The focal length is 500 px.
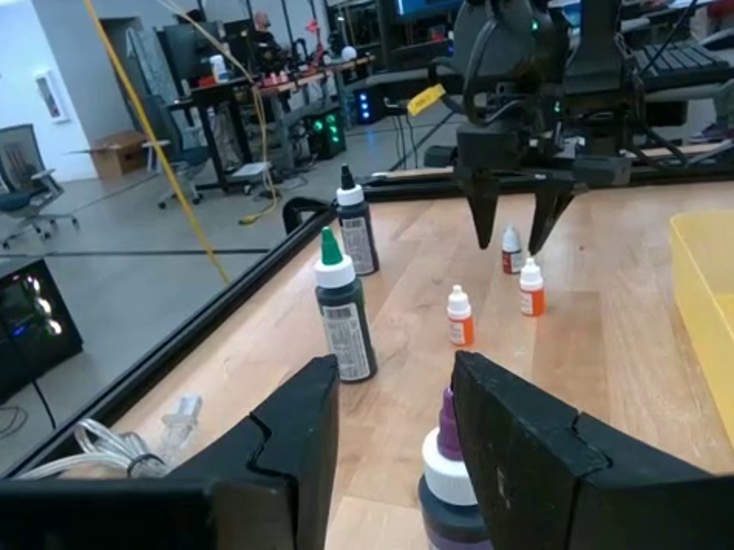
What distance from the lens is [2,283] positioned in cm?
199.9

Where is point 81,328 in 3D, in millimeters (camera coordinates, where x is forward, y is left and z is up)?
(2468, 1457, -272)

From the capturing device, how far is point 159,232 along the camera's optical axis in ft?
12.27

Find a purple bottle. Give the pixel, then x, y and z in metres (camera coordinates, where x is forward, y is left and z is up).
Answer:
(445, 478), at (0.211, -0.033, -0.086)

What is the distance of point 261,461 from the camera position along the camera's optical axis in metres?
0.06

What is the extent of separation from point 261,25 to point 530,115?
163.74 inches

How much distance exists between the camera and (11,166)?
4.32 m

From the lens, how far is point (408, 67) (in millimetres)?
1269

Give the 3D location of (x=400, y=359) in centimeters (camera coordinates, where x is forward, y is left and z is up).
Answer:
(40.6, -2.7, -6.8)

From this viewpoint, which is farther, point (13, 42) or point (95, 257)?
point (13, 42)

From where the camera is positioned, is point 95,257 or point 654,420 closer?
point 654,420

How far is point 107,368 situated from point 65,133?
4015 mm

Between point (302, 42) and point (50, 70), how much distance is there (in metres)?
2.67

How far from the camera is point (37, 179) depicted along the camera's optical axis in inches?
176.61

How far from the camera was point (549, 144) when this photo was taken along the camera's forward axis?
1.435 feet

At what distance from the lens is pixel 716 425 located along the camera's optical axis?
0.966 ft

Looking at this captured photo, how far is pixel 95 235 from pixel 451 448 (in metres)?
4.44

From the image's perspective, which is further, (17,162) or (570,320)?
(17,162)
